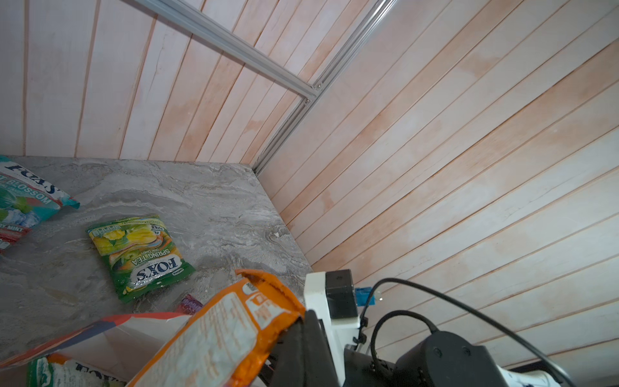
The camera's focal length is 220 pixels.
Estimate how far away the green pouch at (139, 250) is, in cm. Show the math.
Actual size ≈ 15.7 cm
Opposite edges: (124, 218), (158, 287)
Apparent size = √((158 − 124)² + (287 − 218)²) = 77 px
Distance from the camera = focal length × actual size / apparent size = 220 × 15.7 / 77 = 44.9 cm
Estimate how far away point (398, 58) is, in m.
0.64
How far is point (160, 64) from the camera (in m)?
0.45
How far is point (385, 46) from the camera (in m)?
0.66
